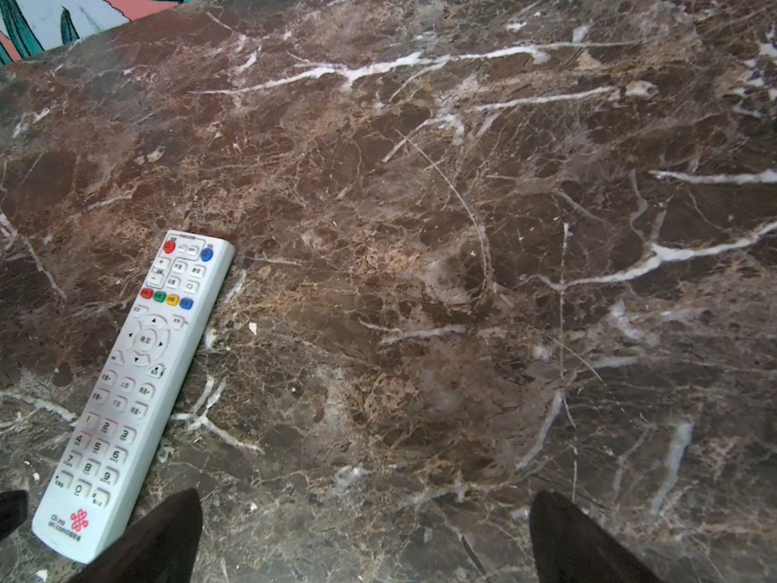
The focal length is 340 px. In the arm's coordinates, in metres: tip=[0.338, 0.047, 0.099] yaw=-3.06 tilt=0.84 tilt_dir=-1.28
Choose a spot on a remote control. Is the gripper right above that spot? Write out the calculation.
Remote control: pixel (83, 512)
Spot straight below the gripper: (398, 483)
Offset right in the picture ≈ -0.172 m
Offset up in the picture ≈ -0.015 m
Picture right, in the arm's axes = (cos(yaw), sin(yaw)) = (cos(-3.06), sin(-3.06)) = (-0.997, -0.082)
Picture up, in the arm's axes = (-sin(yaw), cos(yaw)) = (0.082, -0.997)
Move = offset right · picture right + offset up · picture up = -0.172 · (-0.997, -0.082) + (-0.015) · (0.082, -0.997) = (0.170, 0.029) m
New position = tip + move = (0.338, 0.047) + (0.170, 0.029) = (0.508, 0.076) m
Length of the move = √(0.170² + 0.029²) = 0.172 m
Lined up (within 0.02 m)? 0.172 ≥ 0.02, so no
